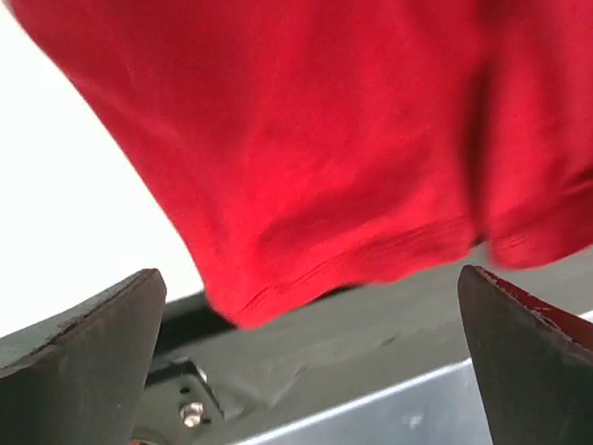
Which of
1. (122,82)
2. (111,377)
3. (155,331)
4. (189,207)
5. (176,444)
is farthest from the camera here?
(176,444)

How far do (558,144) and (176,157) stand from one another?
0.174m

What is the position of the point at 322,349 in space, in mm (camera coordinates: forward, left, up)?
(318, -16, -78)

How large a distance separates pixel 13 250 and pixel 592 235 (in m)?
0.279

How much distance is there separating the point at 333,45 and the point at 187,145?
6.5cm

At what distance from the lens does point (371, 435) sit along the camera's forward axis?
0.415 metres

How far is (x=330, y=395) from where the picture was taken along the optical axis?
14.00 inches

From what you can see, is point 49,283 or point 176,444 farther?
point 176,444

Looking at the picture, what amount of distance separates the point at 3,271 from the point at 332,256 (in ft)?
0.478

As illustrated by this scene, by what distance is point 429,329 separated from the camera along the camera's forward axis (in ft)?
1.106

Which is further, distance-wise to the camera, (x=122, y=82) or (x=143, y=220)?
(x=143, y=220)

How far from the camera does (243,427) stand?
350 mm

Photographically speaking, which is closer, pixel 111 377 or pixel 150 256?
pixel 111 377

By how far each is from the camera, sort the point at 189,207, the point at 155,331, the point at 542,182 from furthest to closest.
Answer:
the point at 542,182
the point at 189,207
the point at 155,331

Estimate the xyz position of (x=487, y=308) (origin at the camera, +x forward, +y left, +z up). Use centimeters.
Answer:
(12.5, -4.7, -2.1)

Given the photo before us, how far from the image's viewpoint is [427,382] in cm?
38.2

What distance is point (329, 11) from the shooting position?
0.179 metres

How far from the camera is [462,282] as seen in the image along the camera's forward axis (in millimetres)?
149

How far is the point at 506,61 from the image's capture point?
0.645ft

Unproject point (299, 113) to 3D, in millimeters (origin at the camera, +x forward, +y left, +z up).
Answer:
(199, -1, 42)

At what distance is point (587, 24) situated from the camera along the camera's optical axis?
19.6cm

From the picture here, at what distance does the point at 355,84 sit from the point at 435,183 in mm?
66

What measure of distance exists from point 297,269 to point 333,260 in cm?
1.8
